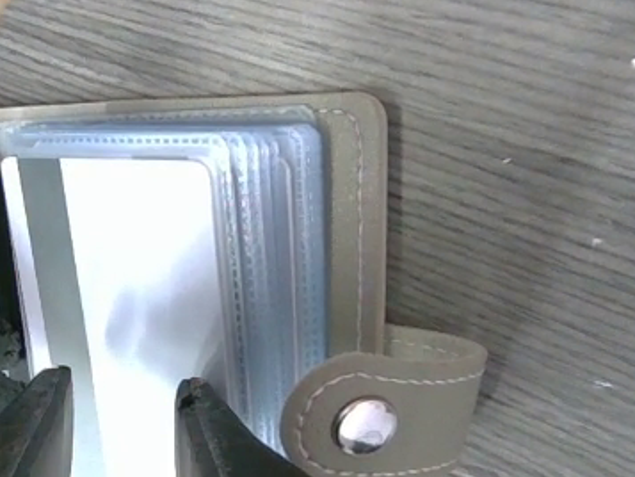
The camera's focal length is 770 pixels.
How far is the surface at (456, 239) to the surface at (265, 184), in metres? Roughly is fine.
Somewhere around 0.03 metres.
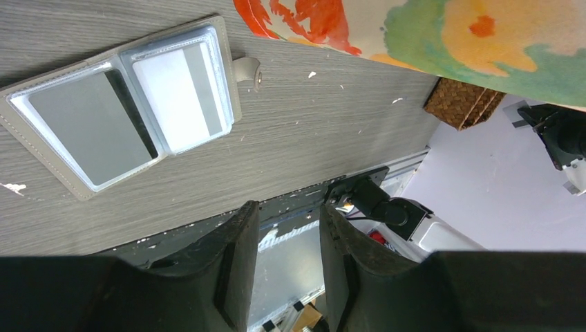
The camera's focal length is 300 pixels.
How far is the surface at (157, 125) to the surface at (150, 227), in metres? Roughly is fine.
Somewhere around 0.14 metres.
